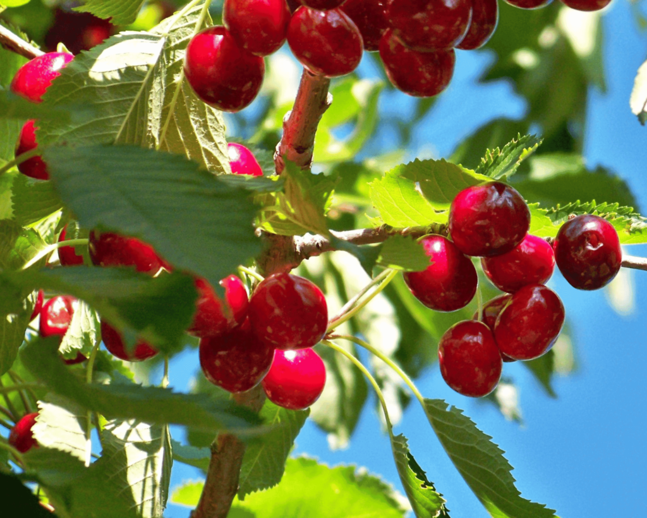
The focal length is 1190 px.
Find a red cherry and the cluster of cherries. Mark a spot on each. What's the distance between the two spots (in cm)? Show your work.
Red cherry: pixel (222, 70), depth ≈ 33.0 cm
Cluster of cherries: pixel (512, 275), depth ≈ 36.2 cm
Gap across the image ≈ 10.3 cm
Depth gap = 36.2 - 33.0 = 3.2 cm
Total distance = √(gap across the image² + depth gap²) = √(10.3² + 3.2²) = 10.8 cm
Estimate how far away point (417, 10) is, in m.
0.31
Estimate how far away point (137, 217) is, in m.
0.26
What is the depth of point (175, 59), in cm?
35.9
